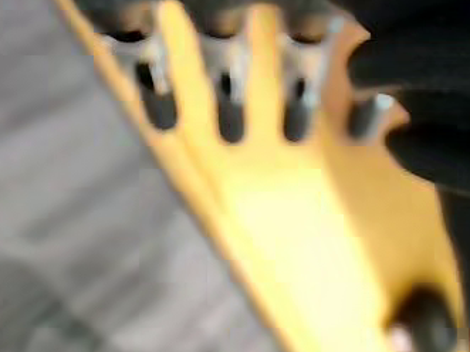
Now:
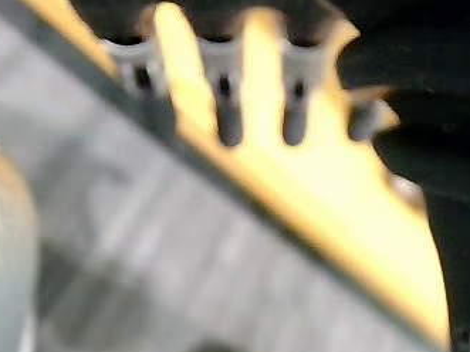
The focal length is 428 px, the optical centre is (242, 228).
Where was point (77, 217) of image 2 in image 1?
[76, 254]
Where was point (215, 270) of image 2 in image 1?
[189, 339]
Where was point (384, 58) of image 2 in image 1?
on the gripper
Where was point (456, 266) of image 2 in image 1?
on the gripper
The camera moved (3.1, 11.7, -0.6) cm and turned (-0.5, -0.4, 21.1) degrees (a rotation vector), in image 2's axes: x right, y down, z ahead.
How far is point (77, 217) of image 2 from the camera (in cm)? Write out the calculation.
Same point in image 1: (76, 254)
Lens distortion: small
With the camera's turn undone = (76, 254) rotated by (0.5, 0.4, -21.1) degrees = (99, 308)
Parallax in y = 308 − 217 = 91 px
Pixels from centre = 308 − 228 = 80 px
Depth = (focal length × move down − pixels from centre × move ahead) / parallax = (428 × 11.7 − 80 × (-0.6)) / 91 = (5007.6 − (-48)) / 91 = 5055.6 / 91 = 55.6 cm
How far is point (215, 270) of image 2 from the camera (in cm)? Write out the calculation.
Same point in image 1: (189, 339)
Lens distortion: small
With the camera's turn undone = (189, 339) rotated by (0.5, 0.4, -21.1) degrees = (235, 346)
Parallax in y = 346 − 270 = 76 px
Pixels from centre = 346 − 228 = 118 px
Depth = (focal length × move down − pixels from centre × move ahead) / parallax = (428 × 11.7 − 118 × (-0.6)) / 76 = (5007.6 − (-70.8)) / 76 = 5078.4 / 76 = 66.8 cm
